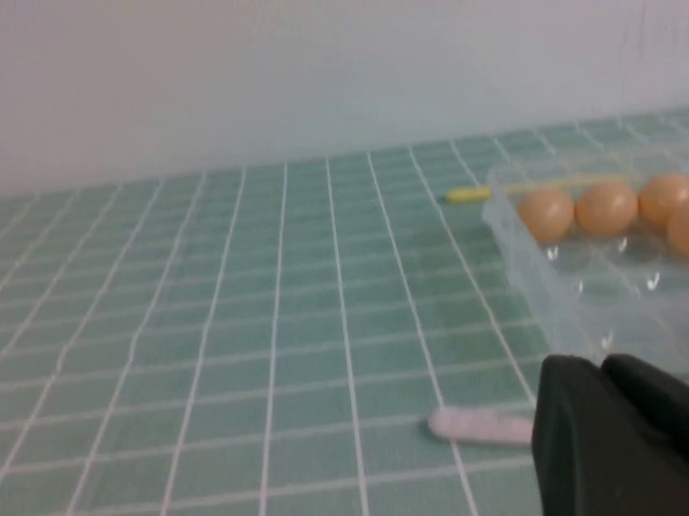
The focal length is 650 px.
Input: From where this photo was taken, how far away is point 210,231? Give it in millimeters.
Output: 595 mm.
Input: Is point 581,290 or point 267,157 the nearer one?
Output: Point 581,290.
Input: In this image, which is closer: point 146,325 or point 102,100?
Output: Point 146,325.
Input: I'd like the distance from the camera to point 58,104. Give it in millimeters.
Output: 702 mm.
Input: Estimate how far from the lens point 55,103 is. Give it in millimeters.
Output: 701 mm.
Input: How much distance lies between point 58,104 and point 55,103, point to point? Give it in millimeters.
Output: 3 mm.
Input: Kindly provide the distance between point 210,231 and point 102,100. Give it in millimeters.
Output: 225 mm.
